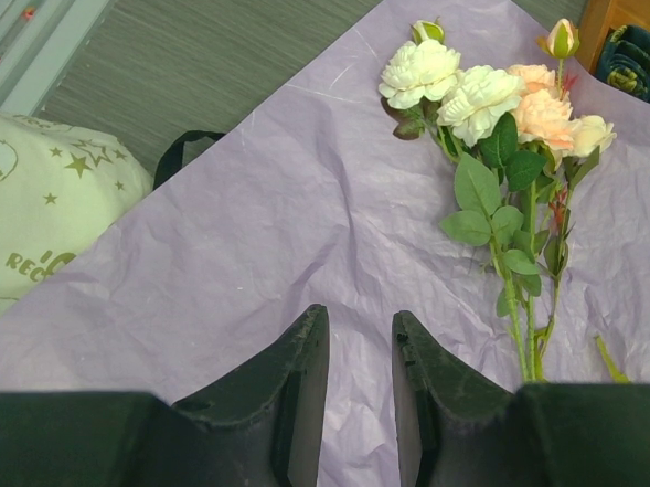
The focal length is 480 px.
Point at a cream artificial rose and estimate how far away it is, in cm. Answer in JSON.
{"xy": [418, 74], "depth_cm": 39.2}
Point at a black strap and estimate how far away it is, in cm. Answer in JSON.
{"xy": [171, 160], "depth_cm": 34.2}
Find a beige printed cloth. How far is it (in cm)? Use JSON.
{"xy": [19, 184], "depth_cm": 25.9}
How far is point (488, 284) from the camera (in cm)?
42.1
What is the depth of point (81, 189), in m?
0.283
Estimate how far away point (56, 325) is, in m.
0.256
